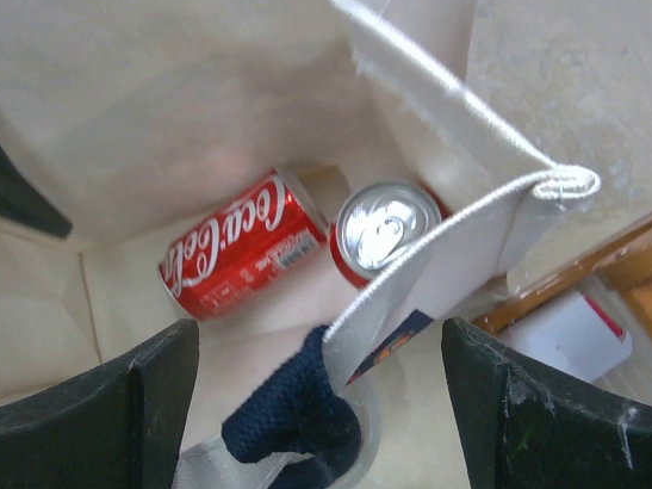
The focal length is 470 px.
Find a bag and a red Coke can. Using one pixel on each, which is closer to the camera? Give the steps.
Bag: at (137, 116), depth ~ 25.4 cm
Red Coke can: at (272, 226), depth ~ 30.4 cm
Depths: 25.4 < 30.4
Closer to the camera: bag
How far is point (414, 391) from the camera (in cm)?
34.0
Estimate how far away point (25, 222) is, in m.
0.170
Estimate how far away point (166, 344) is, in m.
0.120
